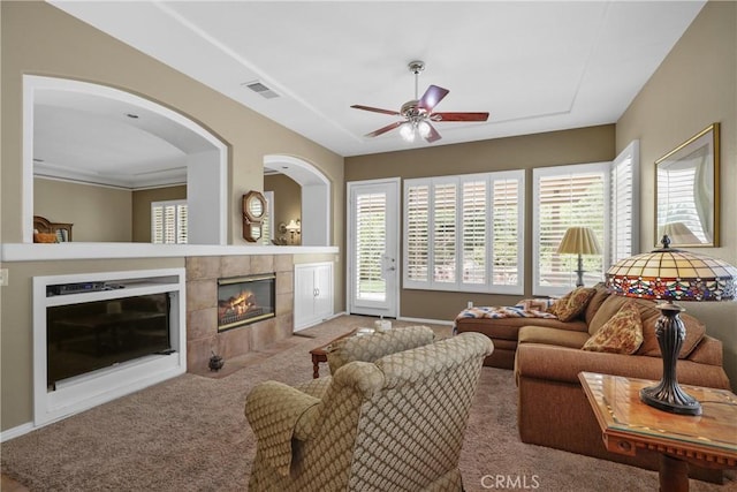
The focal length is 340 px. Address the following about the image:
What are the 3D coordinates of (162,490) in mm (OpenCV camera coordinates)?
(-1063, 1263, 1784)

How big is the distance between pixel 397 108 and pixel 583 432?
362 centimetres

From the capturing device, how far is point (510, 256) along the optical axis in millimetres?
5066

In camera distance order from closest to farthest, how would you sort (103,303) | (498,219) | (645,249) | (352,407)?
1. (352,407)
2. (103,303)
3. (645,249)
4. (498,219)

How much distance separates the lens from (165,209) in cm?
830

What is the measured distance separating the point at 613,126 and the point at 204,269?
5413 millimetres

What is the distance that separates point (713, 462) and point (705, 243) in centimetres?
174

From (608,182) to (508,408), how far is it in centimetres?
353

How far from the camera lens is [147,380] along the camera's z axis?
3098mm

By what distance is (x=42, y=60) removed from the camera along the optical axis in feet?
7.88

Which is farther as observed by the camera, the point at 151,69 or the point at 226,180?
the point at 226,180

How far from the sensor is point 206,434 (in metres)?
2.29

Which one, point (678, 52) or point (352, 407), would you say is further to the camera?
point (678, 52)

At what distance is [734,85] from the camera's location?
6.70 feet

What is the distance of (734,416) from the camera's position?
4.58ft

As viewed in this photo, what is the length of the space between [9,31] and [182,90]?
4.07ft

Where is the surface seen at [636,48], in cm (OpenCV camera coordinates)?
(225, -166, 290)

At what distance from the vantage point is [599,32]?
2699mm

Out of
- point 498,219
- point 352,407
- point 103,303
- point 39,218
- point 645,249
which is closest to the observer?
point 352,407

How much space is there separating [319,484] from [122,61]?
3.44 m

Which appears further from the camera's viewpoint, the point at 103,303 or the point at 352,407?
the point at 103,303

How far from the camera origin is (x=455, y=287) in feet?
17.7

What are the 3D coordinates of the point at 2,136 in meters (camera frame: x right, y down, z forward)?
(-2.36, -0.71, 2.23)
